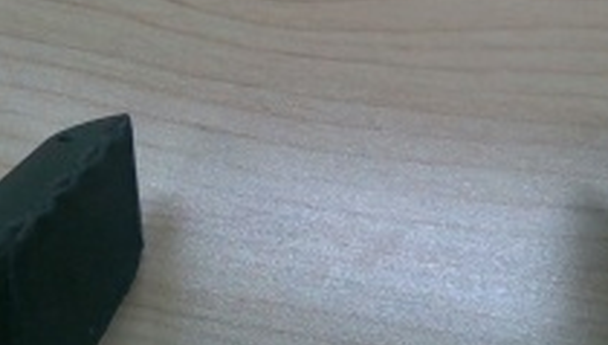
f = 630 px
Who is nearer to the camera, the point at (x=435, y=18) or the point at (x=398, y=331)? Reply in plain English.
The nearer one is the point at (x=398, y=331).

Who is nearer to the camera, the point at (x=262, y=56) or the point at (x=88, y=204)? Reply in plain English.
The nearer one is the point at (x=88, y=204).

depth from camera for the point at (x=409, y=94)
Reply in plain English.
It's roughly 0.116 m from the lens.

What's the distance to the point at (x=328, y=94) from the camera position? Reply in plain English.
I'd say 0.116 m.

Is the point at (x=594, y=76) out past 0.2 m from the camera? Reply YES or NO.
NO

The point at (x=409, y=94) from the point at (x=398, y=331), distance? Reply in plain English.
I'd say 0.043 m.

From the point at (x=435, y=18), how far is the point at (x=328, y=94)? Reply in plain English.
Roughly 0.028 m in a straight line.

